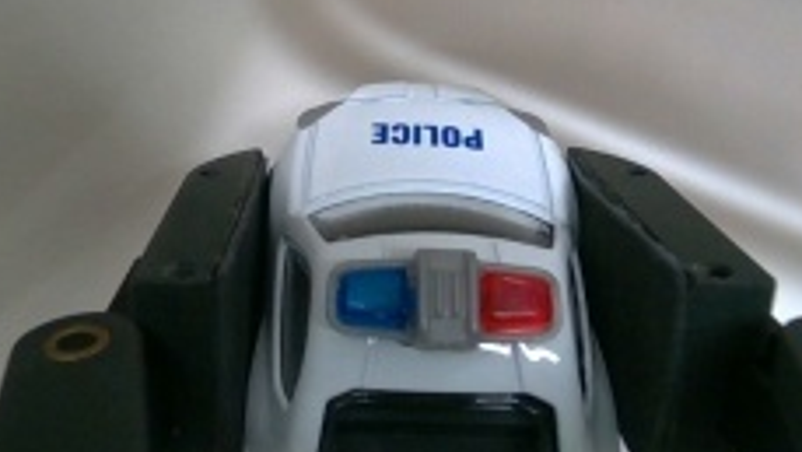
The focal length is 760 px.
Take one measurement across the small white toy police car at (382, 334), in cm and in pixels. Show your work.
Physical span ~ 3.5 cm
Edges: (260, 334), (586, 334)
Span in pixels = 586 - 260 = 326 px
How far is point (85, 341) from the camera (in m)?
0.069
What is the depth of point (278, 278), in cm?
8.4
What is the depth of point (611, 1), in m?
0.128
